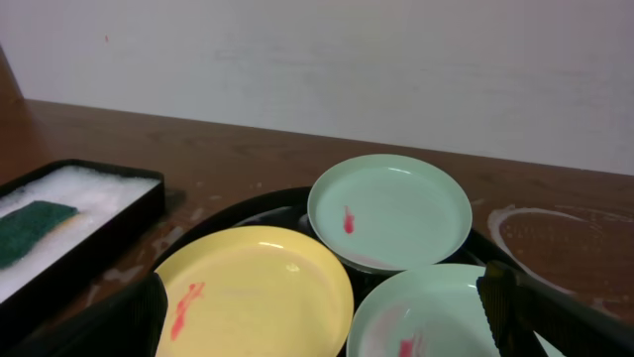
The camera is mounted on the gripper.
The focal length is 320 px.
> Is the green sponge still farther away than 46 centimetres along the line the tool tip is pointing?
No.
> Along the line the hand is pointing, how far ahead of the fingertips does the yellow plate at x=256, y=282 lie? Use a full sentence.
Projected onto the approach axis, the distance from the fingertips to the yellow plate comes to 16.5 centimetres.
> Which way to the yellow plate from the tool tip, left or right? Use a full sentence.
Horizontally, the yellow plate is offset from the gripper to the left.
> Is the green sponge located on the left relative to the gripper in this image?
Yes.
